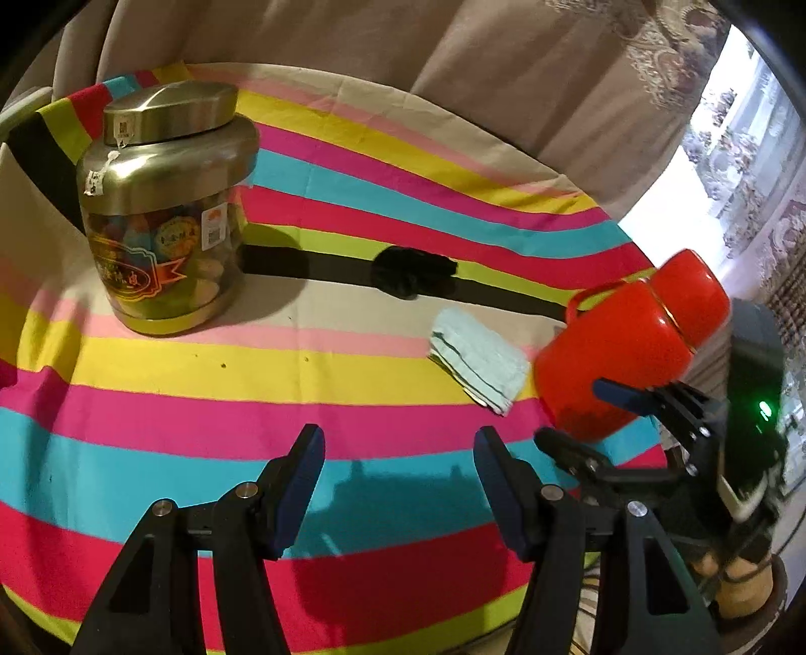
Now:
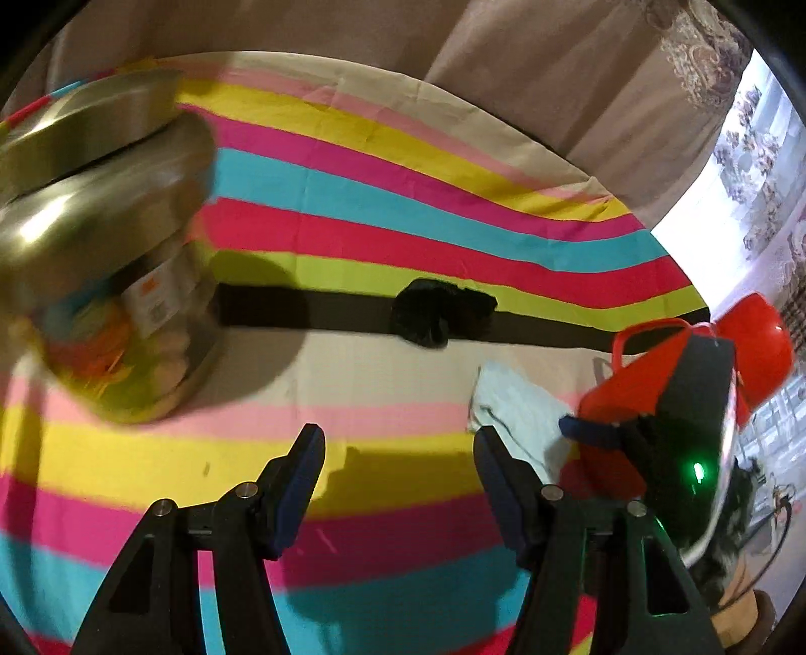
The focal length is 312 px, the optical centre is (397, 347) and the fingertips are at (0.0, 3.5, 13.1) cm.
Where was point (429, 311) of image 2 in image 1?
[399, 266]
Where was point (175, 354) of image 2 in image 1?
[212, 277]
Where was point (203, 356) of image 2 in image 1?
[228, 287]
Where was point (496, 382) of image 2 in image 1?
[449, 317]
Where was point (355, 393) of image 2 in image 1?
[342, 323]
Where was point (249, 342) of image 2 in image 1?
[261, 284]
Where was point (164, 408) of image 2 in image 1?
[194, 321]
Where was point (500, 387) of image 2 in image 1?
[453, 321]
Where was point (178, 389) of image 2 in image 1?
[209, 305]
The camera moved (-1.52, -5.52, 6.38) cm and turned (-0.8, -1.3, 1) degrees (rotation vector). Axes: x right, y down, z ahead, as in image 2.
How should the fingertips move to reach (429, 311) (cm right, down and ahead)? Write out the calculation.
Same point in image 1: (399, 266)
Lens distortion: small
Corrected for the turn = (399, 266) rotated by (0.8, 1.3, -1) degrees = (405, 261)
Parallax in y = 261 − 311 = -50 px
Pixels from centre = 261 − 347 = -86 px
Depth = (focal length × move down − pixels from centre × move ahead) ÷ parallax = (312 × (-5.52) − (-86) × 6.38) ÷ (-50) = (-1722.24 − (-548.68)) ÷ (-50) = -1173.56 ÷ (-50) = 23.5 cm
Right of the camera = (x − centre x) × depth ÷ focal length = (429 − 397) × 23.5 ÷ 312 = 2.4 cm
Down from the camera = (y − centre y) × depth ÷ focal length = (311 − 347) × 23.5 ÷ 312 = -2.7 cm
From the fingertips = (right, down, depth) − fingertips = (2.4, -2.7, 23.5) − (0.0, 3.5, 13.1) = (2.4, -6.2, 10.4) cm
Would the fingertips close on that exact spot? no
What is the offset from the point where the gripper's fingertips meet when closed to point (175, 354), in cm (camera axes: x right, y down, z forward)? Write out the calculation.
Same point in image 1: (212, 277)
Lens distortion: too large to triangulate
Depth by eye ≈ 13.1 cm
Right of the camera ≈ -11.5 cm
Down from the camera ≈ 0.4 cm
From the fingertips = (right, down, depth) − fingertips = (-11.5, 0.4, 13.1) − (0.0, 3.5, 13.1) = (-11.5, -3.1, 0.0) cm
Would the fingertips close on that exact spot? no
